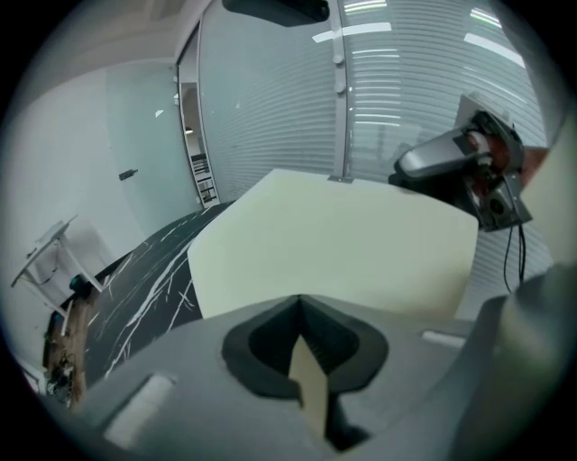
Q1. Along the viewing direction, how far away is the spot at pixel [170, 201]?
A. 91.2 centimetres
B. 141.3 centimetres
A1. B. 141.3 centimetres

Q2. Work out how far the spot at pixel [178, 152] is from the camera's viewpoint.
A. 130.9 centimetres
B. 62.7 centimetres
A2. A. 130.9 centimetres

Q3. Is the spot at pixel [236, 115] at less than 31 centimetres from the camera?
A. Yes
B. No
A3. B. No

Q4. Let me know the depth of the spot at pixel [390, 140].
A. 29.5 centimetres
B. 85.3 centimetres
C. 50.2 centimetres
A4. A. 29.5 centimetres

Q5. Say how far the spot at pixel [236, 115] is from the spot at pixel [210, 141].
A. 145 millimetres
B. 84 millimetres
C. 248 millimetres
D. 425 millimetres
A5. D. 425 millimetres

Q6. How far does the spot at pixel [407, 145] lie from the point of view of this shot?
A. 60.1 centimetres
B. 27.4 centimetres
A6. B. 27.4 centimetres

